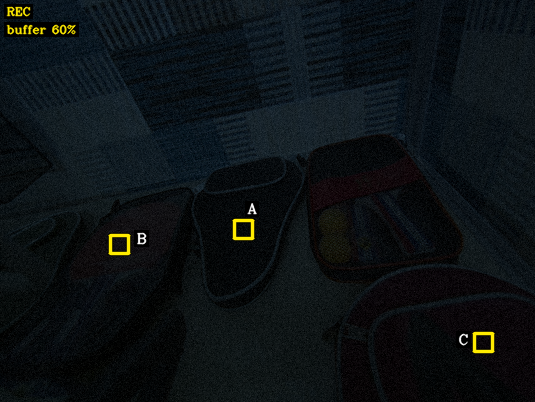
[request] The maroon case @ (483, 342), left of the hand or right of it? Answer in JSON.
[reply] {"answer": "right"}
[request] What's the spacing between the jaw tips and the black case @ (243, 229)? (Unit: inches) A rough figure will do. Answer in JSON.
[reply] {"answer_in": 9}
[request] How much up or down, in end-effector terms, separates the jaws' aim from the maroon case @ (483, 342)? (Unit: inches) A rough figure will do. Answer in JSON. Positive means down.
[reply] {"down_in": 3}
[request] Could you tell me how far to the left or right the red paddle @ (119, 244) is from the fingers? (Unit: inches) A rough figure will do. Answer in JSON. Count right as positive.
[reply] {"right_in": -11}
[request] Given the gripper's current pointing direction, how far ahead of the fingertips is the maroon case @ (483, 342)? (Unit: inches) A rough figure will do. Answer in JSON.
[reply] {"answer_in": 2}
